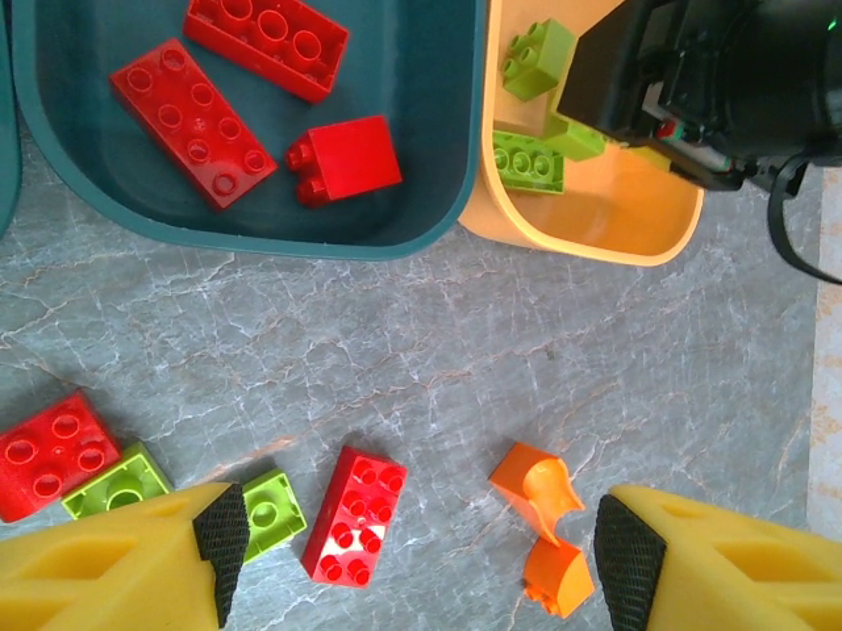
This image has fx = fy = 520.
Q: In standard image coordinates, where y grows downward, which of the lime square brick @ (540, 55) or the lime rectangular brick @ (276, 518) has the smaller y value? Return JSON.
A: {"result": "the lime square brick"}
Q: If you cut the photo in half but wanted to keep the red lego @ (162, 86), which half would you throw away, left or right? Return JSON.
A: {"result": "right"}
Q: Which way does the lime square brick @ (540, 55) slide in the picture if it's pulled toward the lime rectangular brick @ (276, 518), right or left? Return JSON.
A: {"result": "left"}
Q: Suppose the image is rotated so its left edge becomes the top edge. Would the lime square brick @ (540, 55) be below or above the red lego @ (162, 86)? Return JSON.
A: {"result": "below"}
Q: Seen from the wrist camera, if a straight sideways move brings the gripper against the lime rectangular brick @ (276, 518), which side of the lime rectangular brick @ (276, 518), right or left, stays untouched? Return JSON.
A: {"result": "left"}
